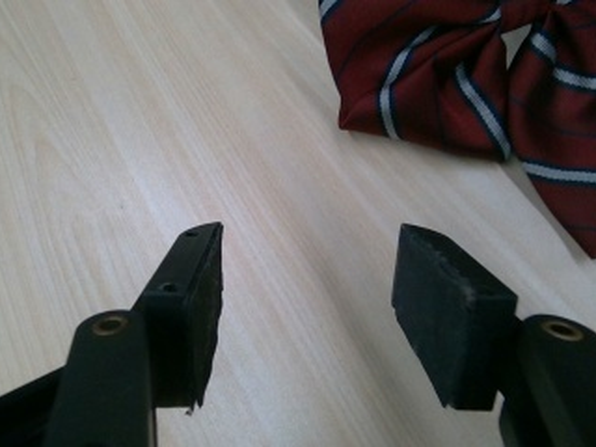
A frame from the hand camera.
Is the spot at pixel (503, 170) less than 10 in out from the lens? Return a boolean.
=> True
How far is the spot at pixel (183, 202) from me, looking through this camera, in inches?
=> 7.3 in.
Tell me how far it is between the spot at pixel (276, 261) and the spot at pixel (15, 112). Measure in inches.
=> approx 6.7 in
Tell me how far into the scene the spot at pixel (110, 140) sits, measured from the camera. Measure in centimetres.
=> I'd say 19.8 cm.
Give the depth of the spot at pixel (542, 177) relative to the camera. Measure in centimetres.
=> Roughly 15.6 cm.
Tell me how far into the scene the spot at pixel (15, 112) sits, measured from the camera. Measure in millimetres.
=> About 212 mm.
